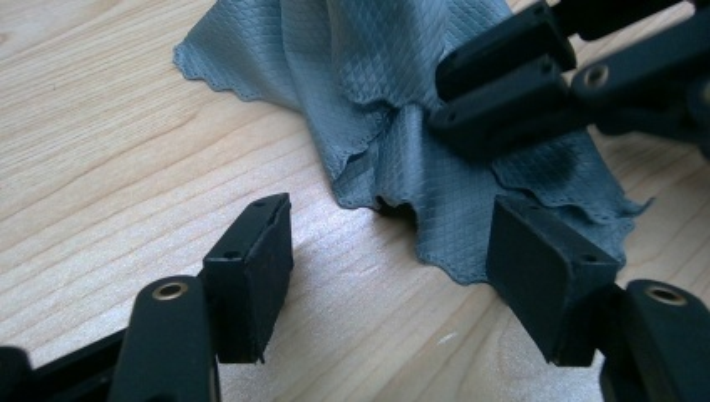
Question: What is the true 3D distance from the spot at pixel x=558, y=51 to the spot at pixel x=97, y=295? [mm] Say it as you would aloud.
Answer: one hundred forty-eight millimetres

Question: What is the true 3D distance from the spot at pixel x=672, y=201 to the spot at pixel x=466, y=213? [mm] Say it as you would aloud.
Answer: seventy-one millimetres

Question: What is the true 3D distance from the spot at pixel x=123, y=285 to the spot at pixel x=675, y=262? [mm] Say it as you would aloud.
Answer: one hundred sixty-three millimetres

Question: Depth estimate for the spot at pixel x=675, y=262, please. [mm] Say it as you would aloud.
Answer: one hundred eight millimetres

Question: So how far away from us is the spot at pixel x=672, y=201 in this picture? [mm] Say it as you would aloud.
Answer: one hundred eighteen millimetres

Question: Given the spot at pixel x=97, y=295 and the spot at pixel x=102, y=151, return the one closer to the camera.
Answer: the spot at pixel x=97, y=295

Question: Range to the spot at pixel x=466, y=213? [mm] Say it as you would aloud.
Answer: one hundred eleven millimetres

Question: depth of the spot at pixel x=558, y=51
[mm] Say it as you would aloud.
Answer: one hundred two millimetres

